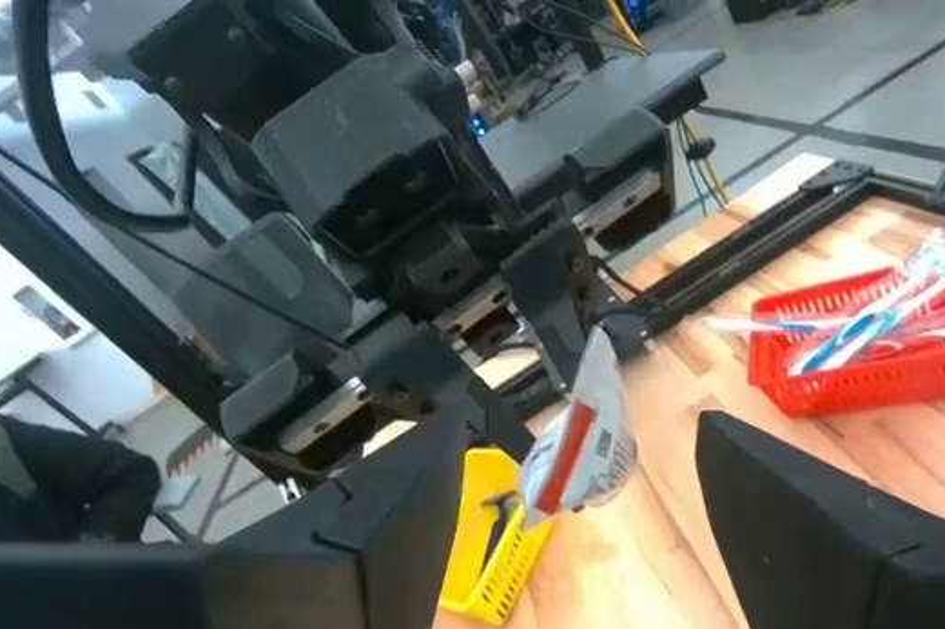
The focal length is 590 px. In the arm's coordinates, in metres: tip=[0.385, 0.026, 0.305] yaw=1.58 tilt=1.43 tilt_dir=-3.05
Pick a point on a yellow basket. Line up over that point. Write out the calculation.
Yellow basket: at (479, 590)
Where the gripper would land: (593, 429)
Error right in the image ≈ -0.221 m
Error up in the image ≈ 0.213 m, ignoring height (the point only appears below the landing spot because of the viewpoint)
Image right, in the arm's axes = (cos(yaw), sin(yaw)) = (cos(1.58), sin(1.58)) = (-0.009, 1.000)
Image up, in the arm's axes = (-sin(yaw), cos(yaw)) = (-1.000, -0.009)
Move = error right × image right + error up × image up = -0.221 × (-0.009, 1.000) + 0.213 × (-1.000, -0.009) = (-0.211, -0.223) m
Target = tip + move = (0.385, 0.026) + (-0.211, -0.223) = (0.174, -0.197) m
Length of the move = √((-0.211)² + (-0.223)²) = 0.307 m
Lined up to begin with (within 0.02 m)? 0.307 ≥ 0.02, so no
